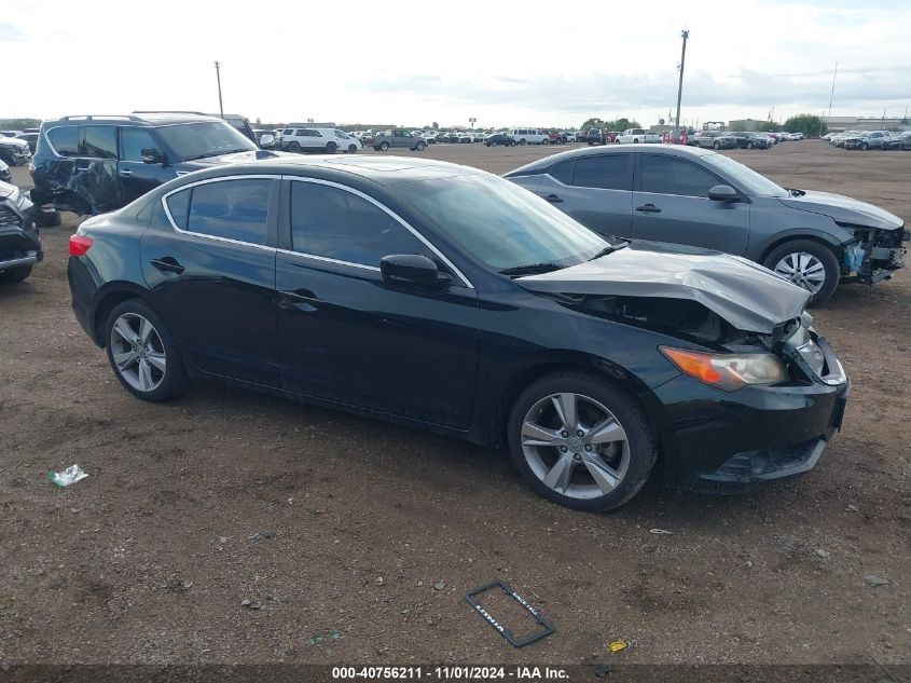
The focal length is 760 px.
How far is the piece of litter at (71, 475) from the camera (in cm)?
427.3
